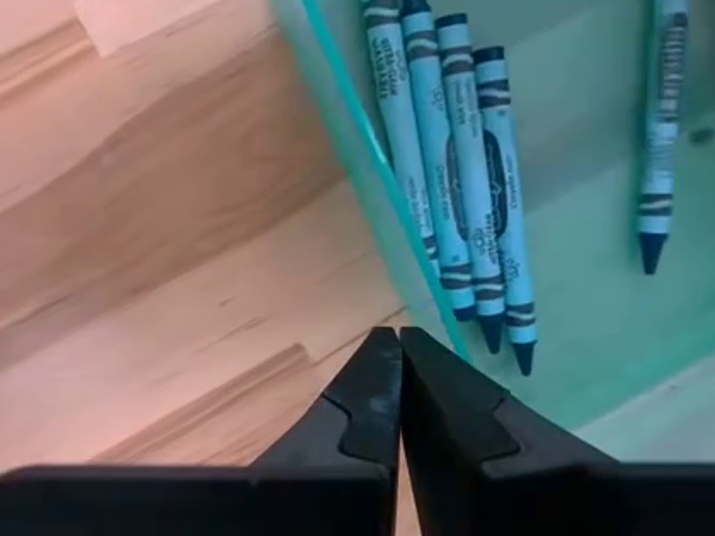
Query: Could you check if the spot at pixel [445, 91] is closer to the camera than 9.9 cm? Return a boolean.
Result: False
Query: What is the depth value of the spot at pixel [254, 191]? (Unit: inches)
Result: 5.8 in
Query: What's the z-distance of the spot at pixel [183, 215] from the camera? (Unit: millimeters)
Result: 144 mm
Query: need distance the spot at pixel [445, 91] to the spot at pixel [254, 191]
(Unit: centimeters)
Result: 5.8 cm
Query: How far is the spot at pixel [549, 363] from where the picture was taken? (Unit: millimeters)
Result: 173 mm
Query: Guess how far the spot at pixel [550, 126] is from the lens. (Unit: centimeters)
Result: 15.8 cm
